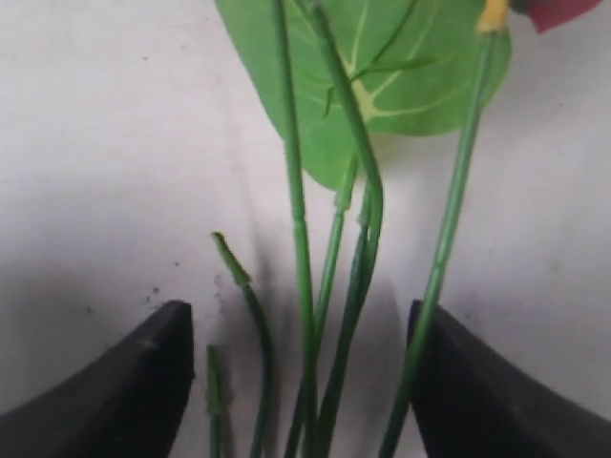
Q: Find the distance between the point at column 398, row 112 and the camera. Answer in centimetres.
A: The camera is 10.9 cm from the point at column 398, row 112.
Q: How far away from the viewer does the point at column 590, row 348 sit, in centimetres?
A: It's 14.6 cm away.
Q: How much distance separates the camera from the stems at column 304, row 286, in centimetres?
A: About 14.0 cm from the camera.
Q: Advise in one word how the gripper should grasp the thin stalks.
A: Gently
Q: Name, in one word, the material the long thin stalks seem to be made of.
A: Plastic
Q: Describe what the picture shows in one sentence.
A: Several thin green stems, which look artificial, and a broad green leaf appear against a pale surface, with two blurry dark gripper fingers at the bottom and a bit of red at the top right.
